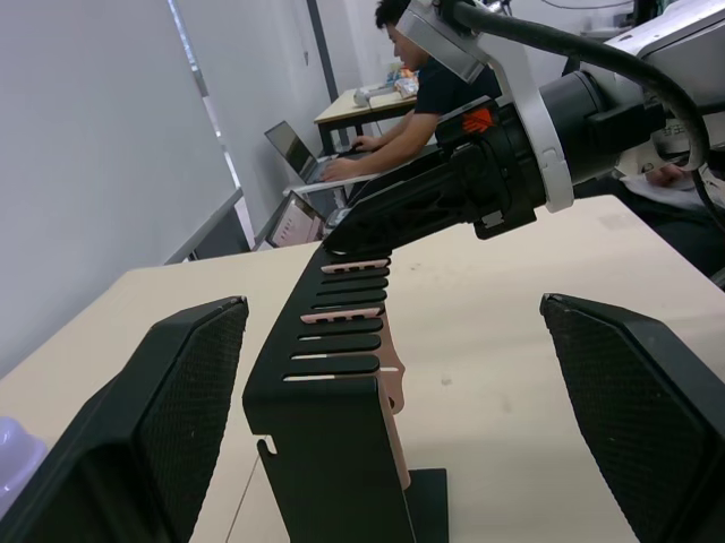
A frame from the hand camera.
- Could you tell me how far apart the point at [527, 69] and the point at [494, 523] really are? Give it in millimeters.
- About 245mm
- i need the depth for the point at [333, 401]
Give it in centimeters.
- About 14.5cm
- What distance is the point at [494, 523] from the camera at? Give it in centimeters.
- About 26.0cm
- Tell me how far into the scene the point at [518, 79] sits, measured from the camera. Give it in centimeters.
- About 17.2cm
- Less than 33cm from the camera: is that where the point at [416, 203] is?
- Yes
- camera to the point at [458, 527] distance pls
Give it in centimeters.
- About 26.3cm
